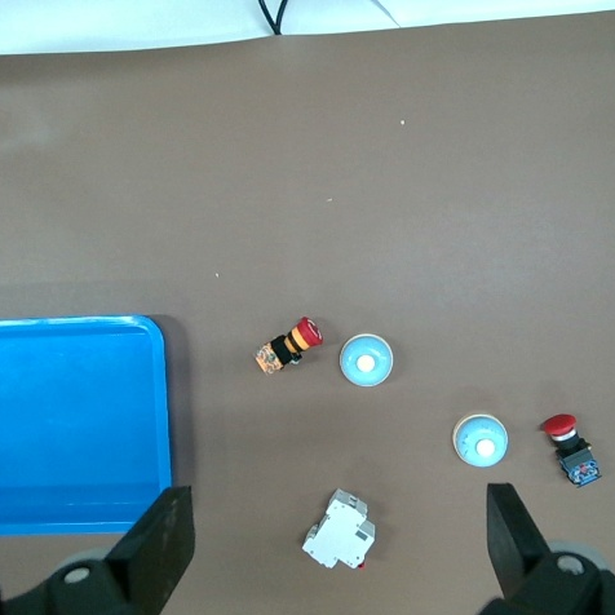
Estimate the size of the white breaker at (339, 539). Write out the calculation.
Actual span ~ 8.3 cm
Edges: (324, 565), (362, 502)
Apparent span = sqrt((362 - 324)**2 + (565 - 502)**2) = 74 px
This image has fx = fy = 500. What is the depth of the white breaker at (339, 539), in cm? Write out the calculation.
Depth = focal length * actual span / apparent span = 500 * 8.3 / 74 = 56.1 cm
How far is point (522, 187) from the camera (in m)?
0.60
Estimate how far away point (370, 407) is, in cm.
61.3
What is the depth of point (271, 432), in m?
0.62
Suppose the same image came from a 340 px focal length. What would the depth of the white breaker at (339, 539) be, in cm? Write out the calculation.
Depth = focal length * actual span / apparent span = 340 * 8.3 / 74 = 38.1 cm
